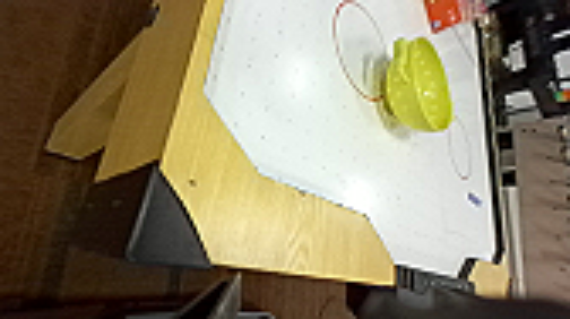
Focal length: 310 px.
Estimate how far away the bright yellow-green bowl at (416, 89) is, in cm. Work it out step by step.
Actual size ≈ 10.3 cm
Opposite edges: (409, 44), (424, 131)
Size in pixels = √((424 − 409)² + (131 − 44)²) = 88 px
Depth = focal length × actual size ÷ size in pixels = 310 × 10.3 ÷ 88 = 36.3 cm
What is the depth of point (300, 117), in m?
0.29
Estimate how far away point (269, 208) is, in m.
0.25
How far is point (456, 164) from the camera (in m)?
0.58
